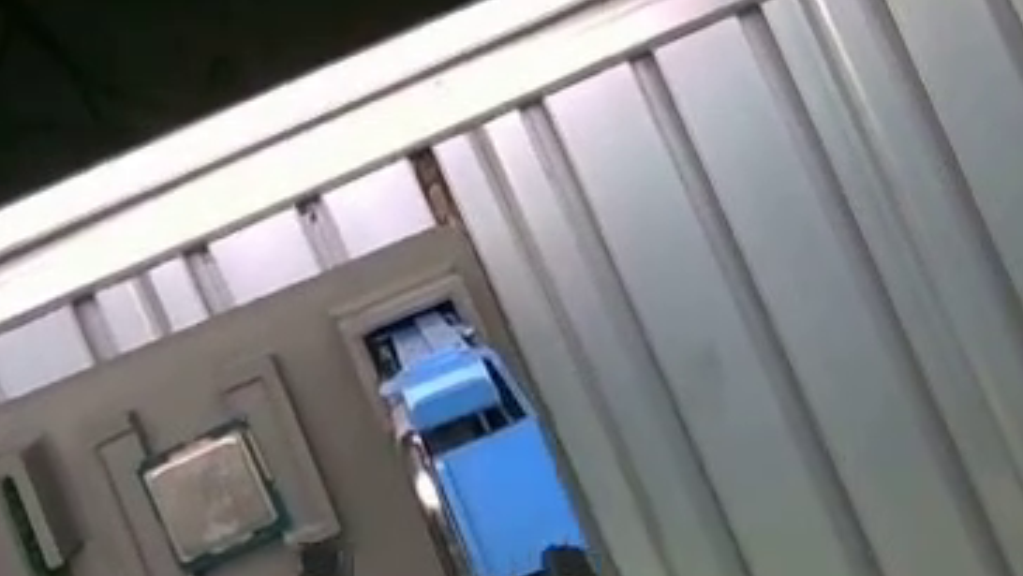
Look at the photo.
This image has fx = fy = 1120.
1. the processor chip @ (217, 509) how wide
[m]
Roughly 0.035 meters.
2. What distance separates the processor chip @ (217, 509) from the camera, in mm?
Roughly 338 millimeters.
